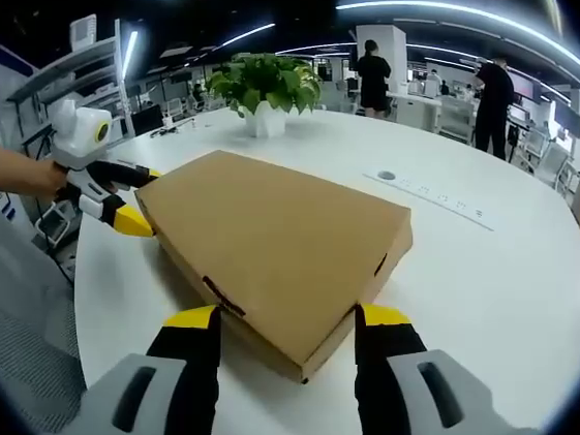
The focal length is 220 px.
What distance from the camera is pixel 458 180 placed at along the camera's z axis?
1.311ft

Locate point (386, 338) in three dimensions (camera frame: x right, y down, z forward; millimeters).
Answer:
(39, 49, 72)

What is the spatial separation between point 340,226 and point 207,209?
116mm

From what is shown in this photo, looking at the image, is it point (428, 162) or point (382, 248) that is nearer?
point (382, 248)

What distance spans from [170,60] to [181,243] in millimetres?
7280

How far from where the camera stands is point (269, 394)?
0.134m

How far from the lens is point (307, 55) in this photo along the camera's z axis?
16.715ft

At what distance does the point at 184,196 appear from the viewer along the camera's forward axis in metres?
0.211

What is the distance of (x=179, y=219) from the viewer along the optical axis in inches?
7.06

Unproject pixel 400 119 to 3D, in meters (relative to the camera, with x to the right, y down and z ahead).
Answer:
(1.542, -1.347, 2.518)

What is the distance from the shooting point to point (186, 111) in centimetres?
513.8

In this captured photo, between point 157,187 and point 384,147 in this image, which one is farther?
point 384,147

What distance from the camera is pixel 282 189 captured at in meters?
0.200

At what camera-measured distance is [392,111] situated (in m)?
2.729

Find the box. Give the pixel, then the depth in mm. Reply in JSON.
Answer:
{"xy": [278, 242], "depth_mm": 144}

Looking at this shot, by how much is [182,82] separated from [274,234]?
23.559 feet

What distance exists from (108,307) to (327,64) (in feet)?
21.909

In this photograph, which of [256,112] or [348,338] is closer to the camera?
[348,338]
